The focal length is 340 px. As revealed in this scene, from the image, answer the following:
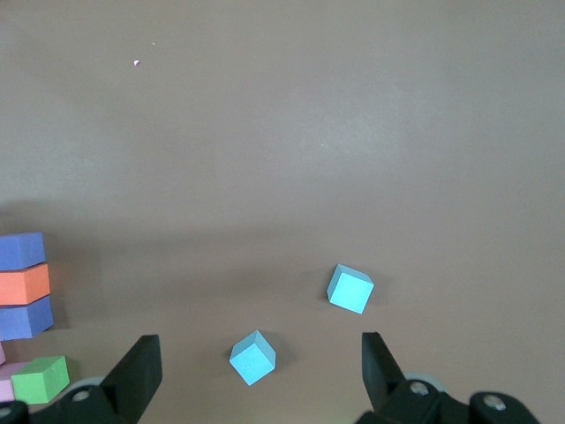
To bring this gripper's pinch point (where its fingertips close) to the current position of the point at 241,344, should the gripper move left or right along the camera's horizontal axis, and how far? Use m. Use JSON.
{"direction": "left", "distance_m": 0.071}

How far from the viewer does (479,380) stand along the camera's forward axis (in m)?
0.665

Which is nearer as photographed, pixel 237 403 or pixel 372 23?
pixel 372 23

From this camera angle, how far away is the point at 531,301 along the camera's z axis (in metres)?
0.645

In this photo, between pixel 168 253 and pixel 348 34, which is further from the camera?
pixel 168 253

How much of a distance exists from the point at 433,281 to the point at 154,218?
1.782ft

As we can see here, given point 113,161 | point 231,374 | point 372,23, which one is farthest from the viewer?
point 231,374

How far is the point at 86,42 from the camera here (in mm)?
614

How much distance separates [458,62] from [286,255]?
466mm

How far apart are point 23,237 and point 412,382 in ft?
2.315

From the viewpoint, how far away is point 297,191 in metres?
0.634

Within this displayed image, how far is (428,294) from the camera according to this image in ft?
2.131

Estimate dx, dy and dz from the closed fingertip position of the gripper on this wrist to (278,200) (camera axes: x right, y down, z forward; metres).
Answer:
(0.000, -0.085, 0.473)

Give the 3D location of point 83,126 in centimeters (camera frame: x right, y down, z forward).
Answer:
(-37.5, -16.2, 63.1)

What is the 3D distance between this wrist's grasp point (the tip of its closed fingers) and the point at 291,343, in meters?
0.540

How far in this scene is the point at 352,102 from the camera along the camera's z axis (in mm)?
614

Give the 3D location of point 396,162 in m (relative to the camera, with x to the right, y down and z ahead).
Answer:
(0.205, -0.092, 0.623)

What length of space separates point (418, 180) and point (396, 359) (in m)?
0.350

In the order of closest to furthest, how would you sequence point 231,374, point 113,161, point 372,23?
point 372,23
point 113,161
point 231,374

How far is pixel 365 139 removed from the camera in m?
0.620

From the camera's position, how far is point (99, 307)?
0.670m

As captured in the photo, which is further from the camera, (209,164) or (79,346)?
(79,346)

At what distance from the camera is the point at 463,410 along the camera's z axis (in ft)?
0.330

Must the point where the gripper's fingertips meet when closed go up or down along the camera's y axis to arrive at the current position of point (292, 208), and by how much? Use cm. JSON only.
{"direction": "up", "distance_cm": 6.8}

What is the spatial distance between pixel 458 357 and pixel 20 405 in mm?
736

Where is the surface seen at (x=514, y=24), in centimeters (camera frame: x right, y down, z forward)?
(40.1, -33.0, 59.1)

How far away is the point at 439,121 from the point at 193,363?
0.657 metres
